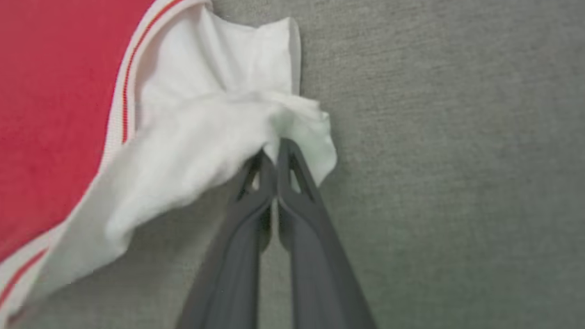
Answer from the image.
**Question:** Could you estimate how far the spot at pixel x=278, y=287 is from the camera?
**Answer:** about 12.6 centimetres

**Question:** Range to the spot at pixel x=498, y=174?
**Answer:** about 11.9 centimetres

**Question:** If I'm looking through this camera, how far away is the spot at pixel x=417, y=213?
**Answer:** about 12.2 centimetres

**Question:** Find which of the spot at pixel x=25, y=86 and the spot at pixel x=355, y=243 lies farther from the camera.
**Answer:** the spot at pixel x=25, y=86

